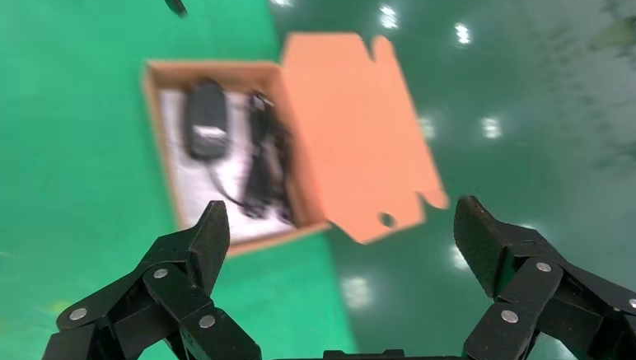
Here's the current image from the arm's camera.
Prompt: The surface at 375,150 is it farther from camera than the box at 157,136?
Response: yes

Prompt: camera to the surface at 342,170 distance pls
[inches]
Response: 20.1 in from the camera.

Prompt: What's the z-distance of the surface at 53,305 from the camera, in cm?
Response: Roughly 34.9 cm.

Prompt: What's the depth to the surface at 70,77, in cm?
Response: Somewhere near 42.9 cm.

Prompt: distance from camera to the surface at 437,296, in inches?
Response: Somewhere near 25.5 in.

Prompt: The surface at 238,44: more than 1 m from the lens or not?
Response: no

